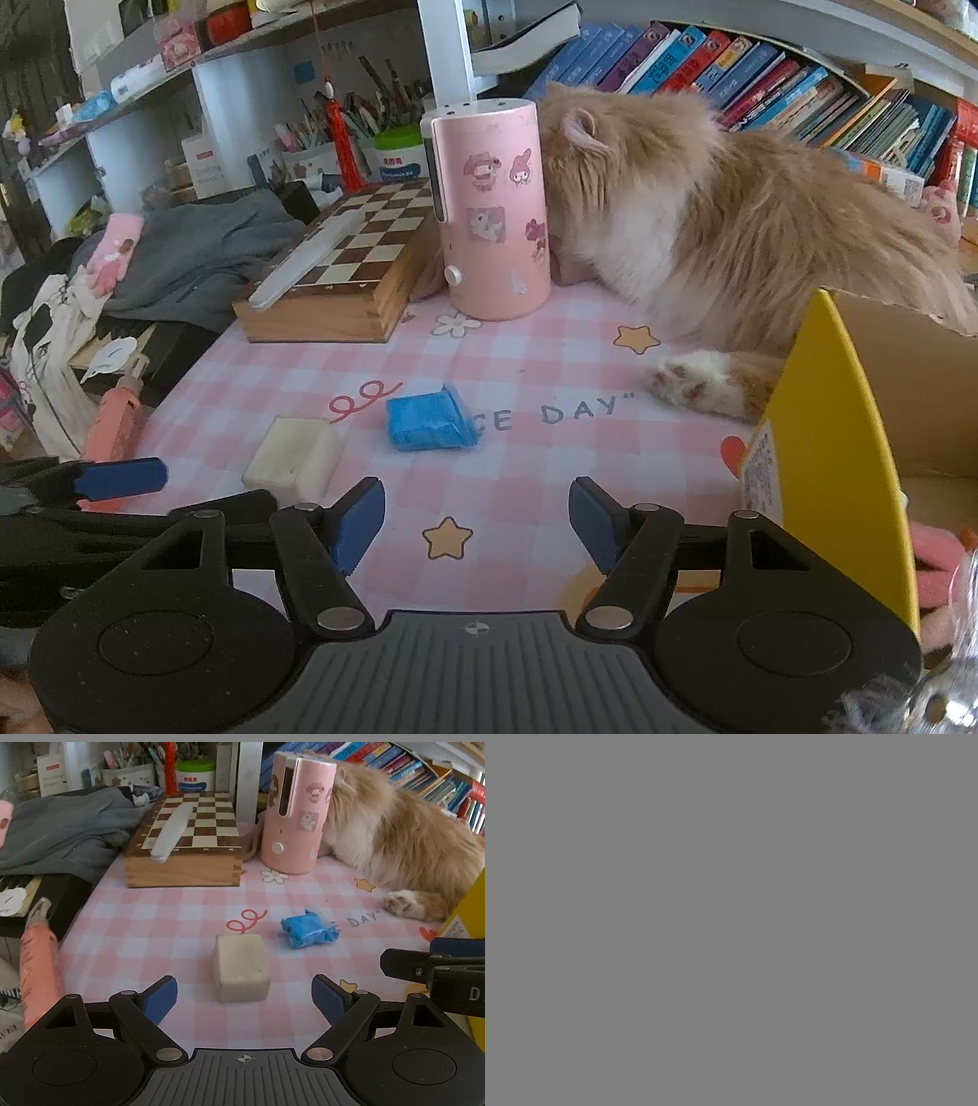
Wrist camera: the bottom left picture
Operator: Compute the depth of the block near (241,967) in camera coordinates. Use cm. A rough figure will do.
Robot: 20 centimeters
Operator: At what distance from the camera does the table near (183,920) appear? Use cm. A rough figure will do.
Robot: 27 centimeters
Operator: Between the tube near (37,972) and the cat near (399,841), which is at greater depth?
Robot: The cat
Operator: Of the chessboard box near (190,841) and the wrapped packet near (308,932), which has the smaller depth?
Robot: The wrapped packet
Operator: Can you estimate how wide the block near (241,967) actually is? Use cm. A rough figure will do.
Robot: 4 centimeters
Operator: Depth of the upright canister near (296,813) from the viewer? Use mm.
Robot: 293 millimeters
